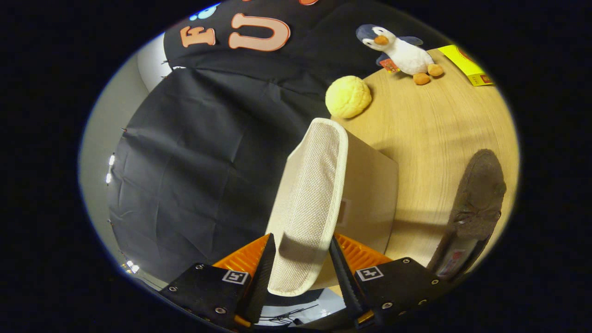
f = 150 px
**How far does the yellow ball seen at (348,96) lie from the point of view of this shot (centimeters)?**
38

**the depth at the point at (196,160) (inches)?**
28

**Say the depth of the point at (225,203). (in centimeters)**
73

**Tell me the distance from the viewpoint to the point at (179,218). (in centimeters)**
61

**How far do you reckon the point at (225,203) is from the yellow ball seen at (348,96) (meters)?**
0.78

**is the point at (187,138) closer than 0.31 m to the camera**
no

